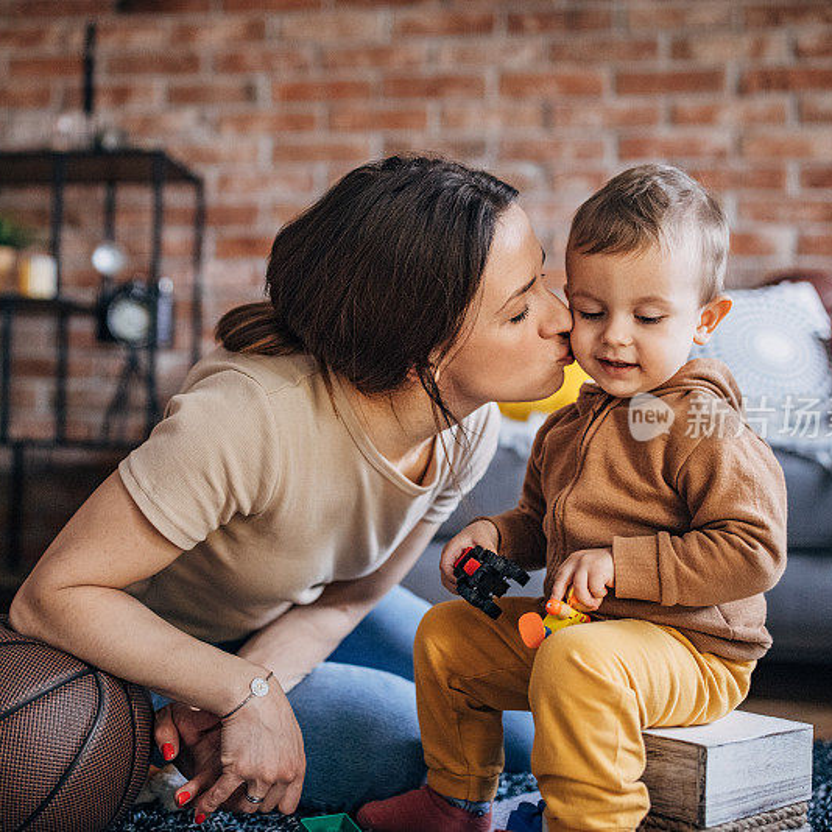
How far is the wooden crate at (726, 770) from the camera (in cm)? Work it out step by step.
Opposite edges: (643, 771), (813, 770)
Actual size ≈ 16.5 cm
Size in the image = sqrt((813 - 643)^2 + (771 - 770)^2) = 170 px
Focal length ≈ 1000 px
Distance from the camera = focal length * actual size / size in the image = 1000 * 16.5 / 170 = 97.1 cm
